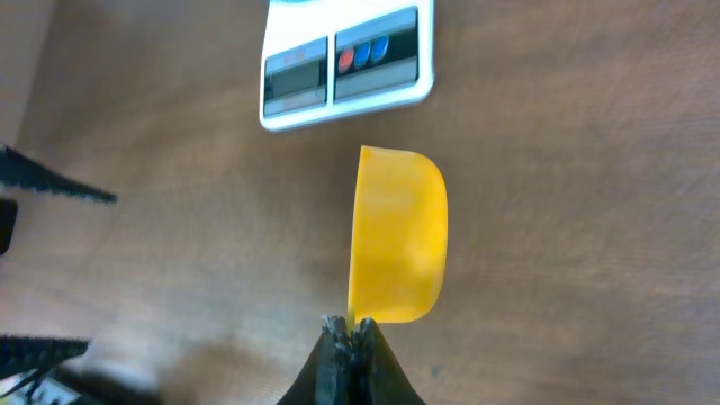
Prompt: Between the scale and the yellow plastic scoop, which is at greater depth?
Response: Farther: the scale

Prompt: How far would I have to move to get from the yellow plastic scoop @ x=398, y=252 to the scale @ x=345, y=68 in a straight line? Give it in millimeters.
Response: Somewhere around 203 mm.

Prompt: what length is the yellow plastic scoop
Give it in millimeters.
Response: I'd put the yellow plastic scoop at 51 mm.

